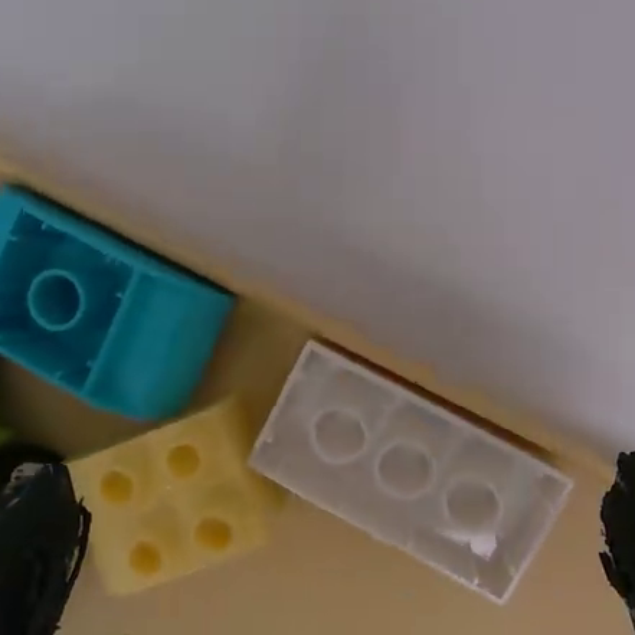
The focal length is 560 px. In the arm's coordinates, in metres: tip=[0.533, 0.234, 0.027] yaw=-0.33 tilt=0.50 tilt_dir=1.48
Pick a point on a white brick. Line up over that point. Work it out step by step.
White brick: at (409, 468)
Where the gripper would land: (355, 455)
Error right in the image ≈ 0.011 m
Error up in the image ≈ -0.002 m
Image right, in the arm's axes = (cos(yaw), sin(yaw)) = (cos(-0.33), sin(-0.33)) = (0.946, -0.324)
Image up, in the arm's axes = (-sin(yaw), cos(yaw)) = (0.324, 0.946)
Move = error right × image right + error up × image up = 0.011 × (0.946, -0.324) + (-0.002) × (0.324, 0.946) = (0.010, -0.005) m
New position = tip + move = (0.533, 0.234) + (0.010, -0.005) = (0.543, 0.229) m
Length of the move = √(0.010² + (-0.005)²) = 0.011 m
Already lined up (within 0.02 m)? 0.011 < 0.02, so yes
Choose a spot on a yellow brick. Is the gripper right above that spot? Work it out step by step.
Yellow brick: at (166, 496)
Where the gripper would land: (355, 455)
Error right in the image ≈ -0.040 m
Error up in the image ≈ -0.007 m
Image right, in the arm's axes = (cos(yaw), sin(yaw)) = (cos(-0.33), sin(-0.33)) = (0.946, -0.324)
Image up, in the arm's axes = (-sin(yaw), cos(yaw)) = (0.324, 0.946)
Move = error right × image right + error up × image up = -0.040 × (0.946, -0.324) + (-0.007) × (0.324, 0.946) = (-0.040, 0.006) m
New position = tip + move = (0.533, 0.234) + (-0.040, 0.006) = (0.493, 0.240) m
Length of the move = √((-0.040)² + 0.006²) = 0.040 m
Lined up (within 0.02 m)? 0.040 ≥ 0.02, so no
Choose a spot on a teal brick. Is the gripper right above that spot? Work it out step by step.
Teal brick: at (85, 307)
Where the gripper would land: (355, 455)
Error right in the image ≈ -0.056 m
Error up in the image ≈ 0.034 m
Image right, in the arm's axes = (cos(yaw), sin(yaw)) = (cos(-0.33), sin(-0.33)) = (0.946, -0.324)
Image up, in the arm's axes = (-sin(yaw), cos(yaw)) = (0.324, 0.946)
Move = error right × image right + error up × image up = -0.056 × (0.946, -0.324) + 0.034 × (0.324, 0.946) = (-0.042, 0.050) m
New position = tip + move = (0.533, 0.234) + (-0.042, 0.050) = (0.491, 0.284) m
Length of the move = √((-0.042)² + 0.050²) = 0.065 m
Lined up (within 0.02 m)? 0.065 ≥ 0.02, so no
